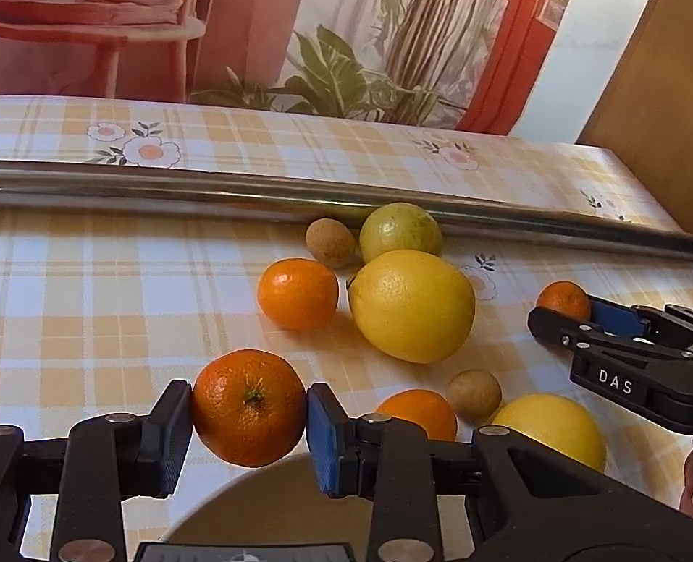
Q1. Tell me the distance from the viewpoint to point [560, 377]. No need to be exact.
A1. I'd say 12 in.

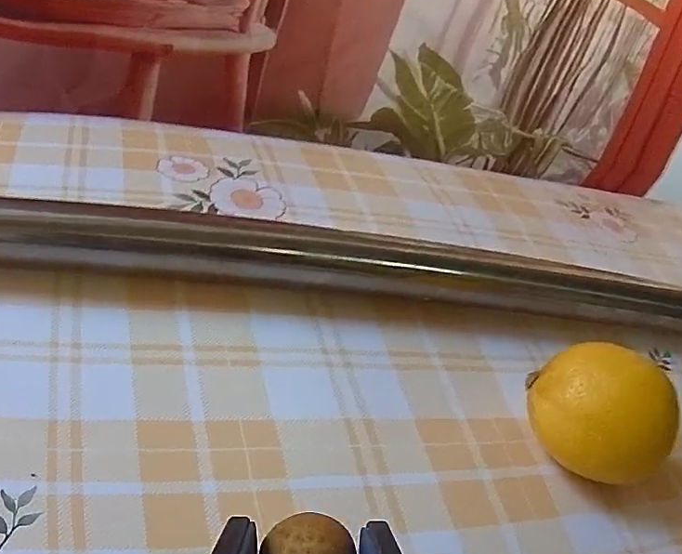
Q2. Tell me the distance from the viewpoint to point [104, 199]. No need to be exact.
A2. I'd say 12 in.

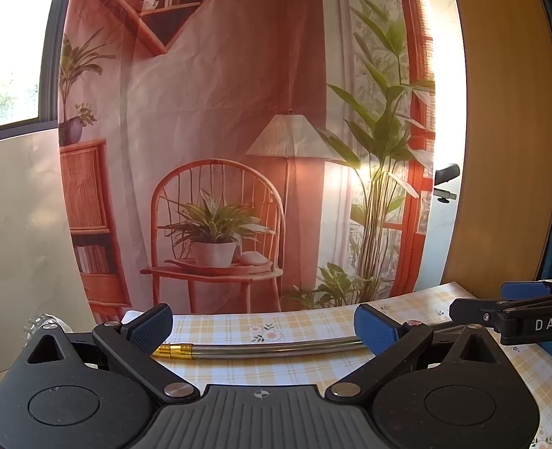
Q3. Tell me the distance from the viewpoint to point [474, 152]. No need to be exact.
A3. I'd say 25 in.

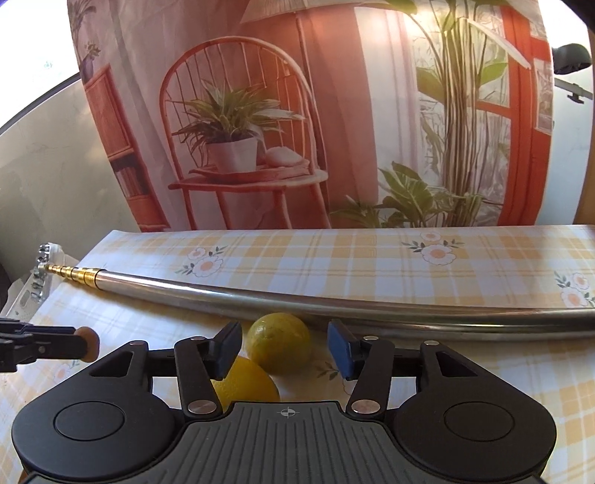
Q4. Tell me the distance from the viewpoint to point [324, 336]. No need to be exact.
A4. I'd say 9 in.

